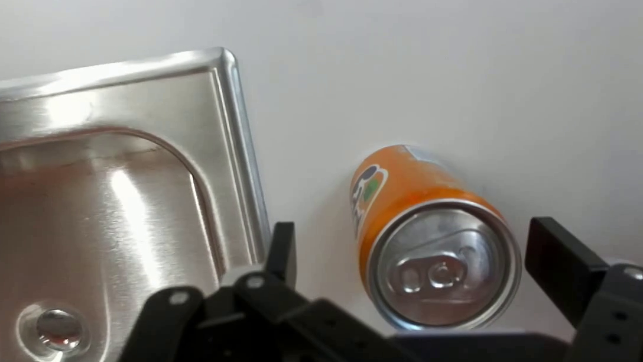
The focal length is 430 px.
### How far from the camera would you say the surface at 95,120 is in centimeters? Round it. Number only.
25

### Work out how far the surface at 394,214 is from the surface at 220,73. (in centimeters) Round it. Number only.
13

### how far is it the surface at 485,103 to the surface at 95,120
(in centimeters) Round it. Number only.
22

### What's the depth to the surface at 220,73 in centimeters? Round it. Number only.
24

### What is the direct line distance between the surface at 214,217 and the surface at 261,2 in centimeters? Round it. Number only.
12

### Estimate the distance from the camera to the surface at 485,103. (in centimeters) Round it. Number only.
25

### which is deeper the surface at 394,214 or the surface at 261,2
surface at 261,2

